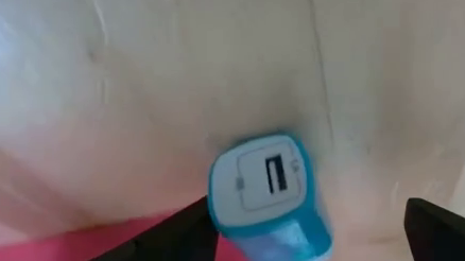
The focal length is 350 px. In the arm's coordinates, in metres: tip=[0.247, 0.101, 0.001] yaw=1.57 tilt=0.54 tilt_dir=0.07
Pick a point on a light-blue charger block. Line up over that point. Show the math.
Light-blue charger block: pixel (265, 204)
Going straight down, the gripper lands at: (314, 211)
Offset right in the image ≈ -0.015 m
Offset up in the image ≈ 0.022 m
Image right, in the arm's axes = (cos(yaw), sin(yaw)) = (cos(1.57), sin(1.57)) = (0.001, 1.000)
Image up, in the arm's axes = (-sin(yaw), cos(yaw)) = (-1.000, 0.001)
Move = offset right × image right + offset up × image up = -0.015 × (0.001, 1.000) + 0.022 × (-1.000, 0.001) = (-0.022, -0.015) m
Goal = tip + move = (0.247, 0.101) + (-0.022, -0.015) = (0.225, 0.086) m
Distance to move = √((-0.022)² + (-0.015)²) = 0.027 m
Lined up to begin with (within 0.02 m)? 0.027 ≥ 0.02, so no
